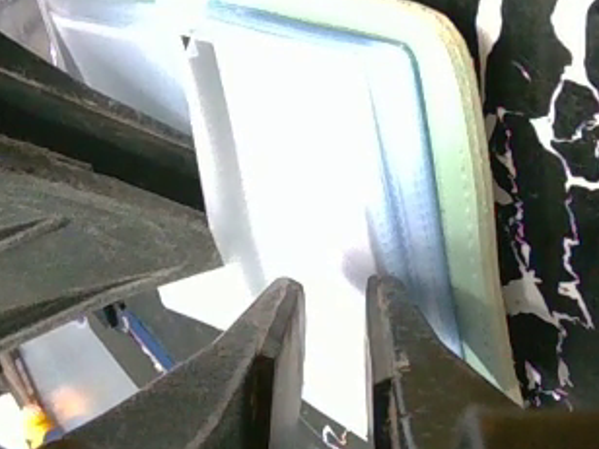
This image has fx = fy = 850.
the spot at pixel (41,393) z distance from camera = 33in.
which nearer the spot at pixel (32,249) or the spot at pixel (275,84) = The spot at pixel (275,84).
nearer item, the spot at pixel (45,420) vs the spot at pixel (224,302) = The spot at pixel (224,302).
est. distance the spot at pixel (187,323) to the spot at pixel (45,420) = 23in.
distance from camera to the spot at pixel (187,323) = 13in.
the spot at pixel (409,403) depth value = 3in.
